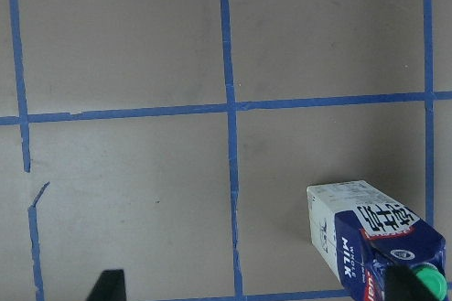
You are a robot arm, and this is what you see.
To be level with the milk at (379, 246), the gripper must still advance 0.185 m.
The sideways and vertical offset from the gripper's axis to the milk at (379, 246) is 0.118 m to the right and 0.065 m down.
